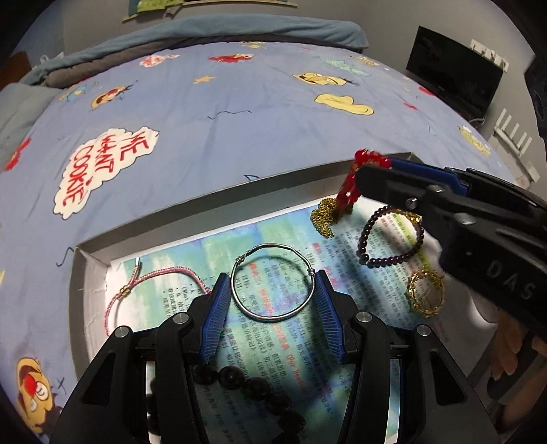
[request] Which has the larger depth value, the point at (324,350) or the point at (317,130)?
[reply] The farther one is the point at (317,130).
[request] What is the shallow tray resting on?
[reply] A blue cloth with cartoon prints
[request] The point @ (426,294) is how far from the camera?
[reply] 12.3 cm.
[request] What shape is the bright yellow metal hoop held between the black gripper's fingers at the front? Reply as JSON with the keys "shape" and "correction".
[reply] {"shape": "round", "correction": "The hoop is silver-coloured, not bright yellow."}
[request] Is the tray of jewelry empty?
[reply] No, it holds several items.
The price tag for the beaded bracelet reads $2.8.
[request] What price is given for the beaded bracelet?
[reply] $2.8
